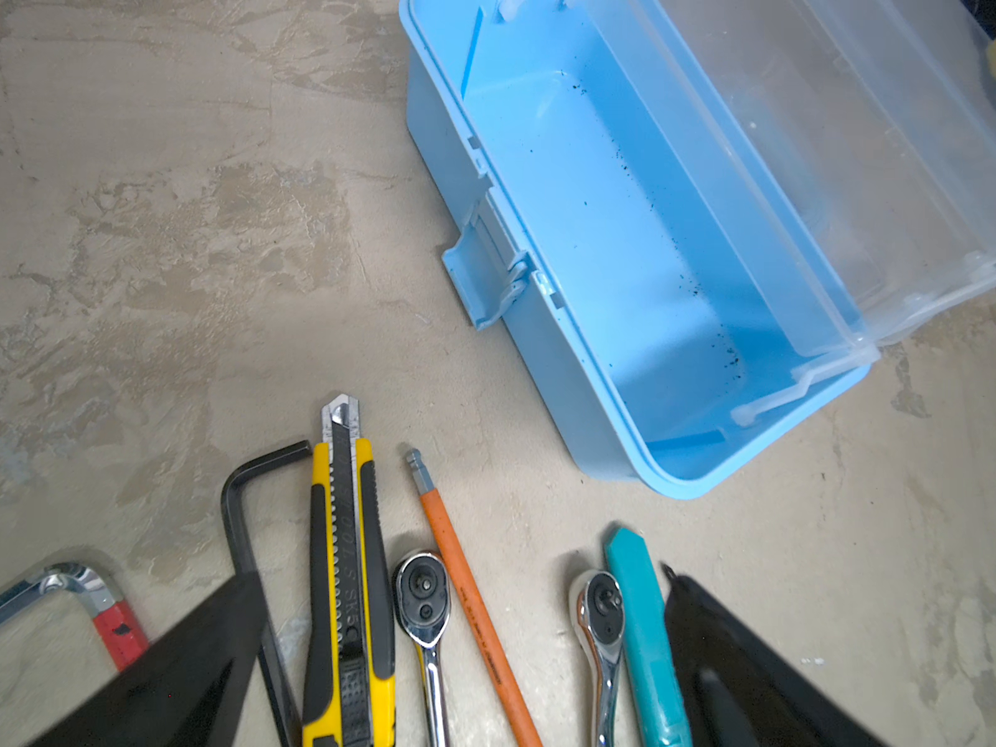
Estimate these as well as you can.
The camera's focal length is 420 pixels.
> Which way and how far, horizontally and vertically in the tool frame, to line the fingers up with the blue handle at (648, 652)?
Right: 95 millimeters, then down: 126 millimeters.
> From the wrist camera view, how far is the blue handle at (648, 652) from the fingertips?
170 millimeters.
